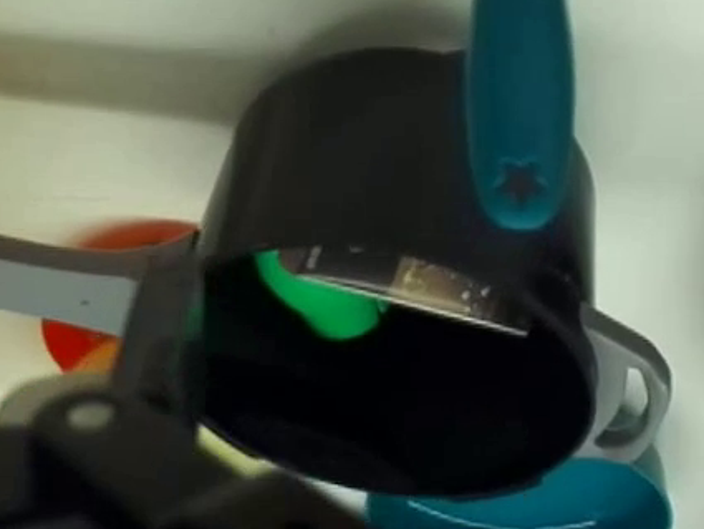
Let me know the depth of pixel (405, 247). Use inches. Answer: The depth is 11.1 inches.
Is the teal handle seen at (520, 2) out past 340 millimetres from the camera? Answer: No.
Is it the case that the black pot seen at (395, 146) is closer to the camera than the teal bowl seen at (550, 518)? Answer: Yes.
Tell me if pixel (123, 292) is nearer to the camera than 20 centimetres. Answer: No.
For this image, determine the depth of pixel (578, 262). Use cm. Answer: The depth is 32.2 centimetres.
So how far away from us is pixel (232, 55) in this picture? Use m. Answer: It's roughly 0.351 metres from the lens.
